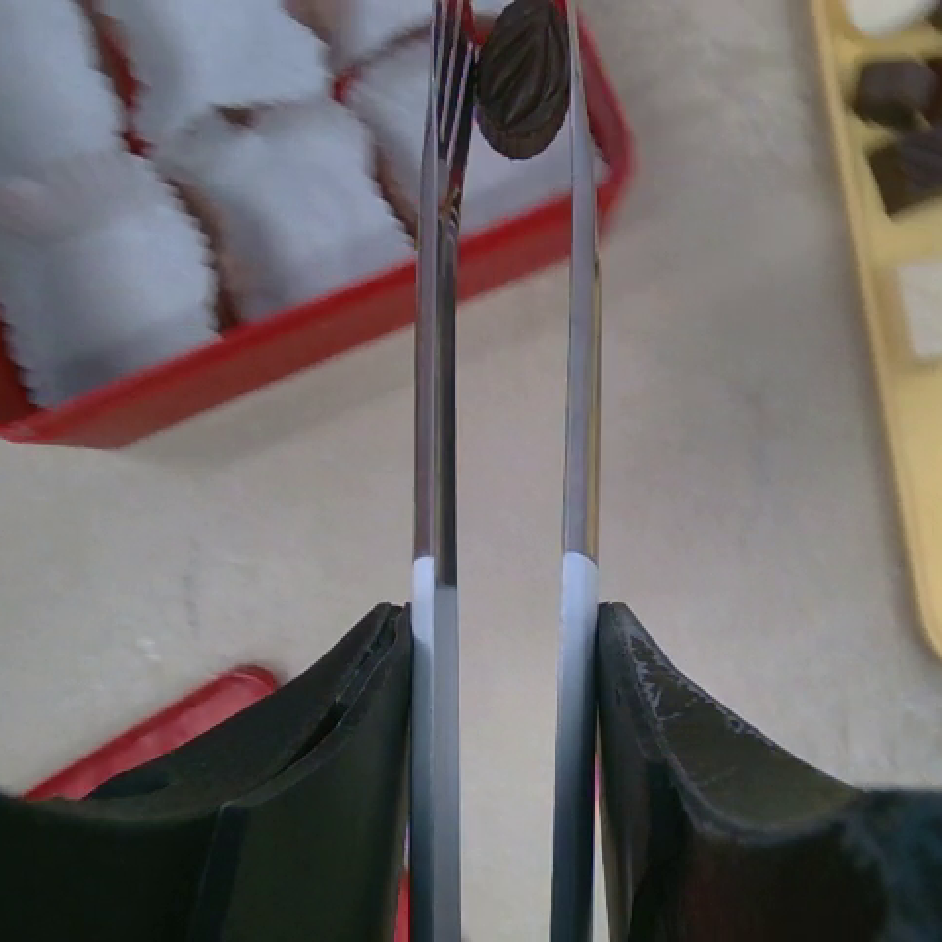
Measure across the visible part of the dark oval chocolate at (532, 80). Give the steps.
Physical size ≈ 1.7 cm
Edges: (473, 80), (568, 80)
Apparent size = 568 - 473 = 95 px
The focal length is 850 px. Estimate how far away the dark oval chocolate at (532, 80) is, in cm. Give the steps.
Depth = focal length × physical size / apparent size = 850 × 1.7 / 95 = 15.2 cm
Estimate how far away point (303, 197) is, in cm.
27.5
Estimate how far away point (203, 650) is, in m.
0.29
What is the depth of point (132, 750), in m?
0.28
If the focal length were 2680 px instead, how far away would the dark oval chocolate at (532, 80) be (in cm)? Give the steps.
Depth = focal length × physical size / apparent size = 2680 × 1.7 / 95 = 48.0 cm
